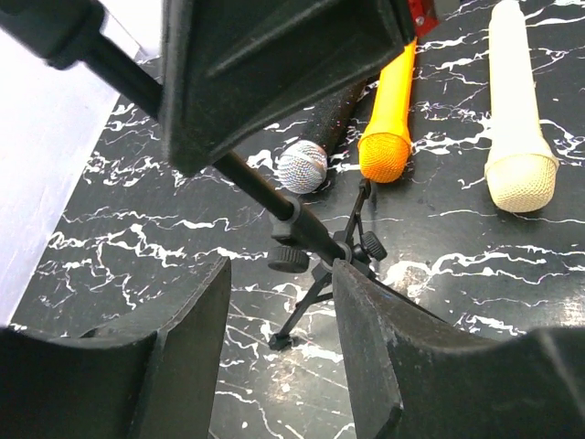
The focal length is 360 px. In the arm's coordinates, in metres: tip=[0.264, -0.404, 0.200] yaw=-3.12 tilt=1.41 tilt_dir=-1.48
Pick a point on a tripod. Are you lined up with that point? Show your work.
Tripod: at (59, 31)
Going straight down, the gripper lands at: (373, 347)
Error right in the image ≈ -0.013 m
Error up in the image ≈ 0.022 m
Image right, in the arm's axes = (cos(yaw), sin(yaw)) = (cos(-3.12), sin(-3.12)) = (-1.000, -0.022)
Image up, in the arm's axes = (-sin(yaw), cos(yaw)) = (0.022, -1.000)
Move = error right × image right + error up × image up = -0.013 × (-1.000, -0.022) + 0.022 × (0.022, -1.000) = (0.013, -0.022) m
Target = tip + move = (0.264, -0.404) + (0.013, -0.022) = (0.277, -0.426) m
Distance to move = √(0.013² + (-0.022)²) = 0.026 m
Lined up (within 0.02 m)? 0.026 ≥ 0.02, so no
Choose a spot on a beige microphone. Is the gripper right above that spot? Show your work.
Beige microphone: at (523, 165)
Going straight down, the gripper lands at: (373, 347)
Error right in the image ≈ 0.136 m
Error up in the image ≈ 0.111 m
Image right, in the arm's axes = (cos(yaw), sin(yaw)) = (cos(-3.12), sin(-3.12)) = (-1.000, -0.022)
Image up, in the arm's axes = (-sin(yaw), cos(yaw)) = (0.022, -1.000)
Move = error right × image right + error up × image up = 0.136 × (-1.000, -0.022) + 0.111 × (0.022, -1.000) = (-0.134, -0.114) m
Target = tip + move = (0.264, -0.404) + (-0.134, -0.114) = (0.130, -0.518) m
Distance to move = √((-0.134)² + (-0.114)²) = 0.176 m
Lined up (within 0.02 m)? 0.176 ≥ 0.02, so no
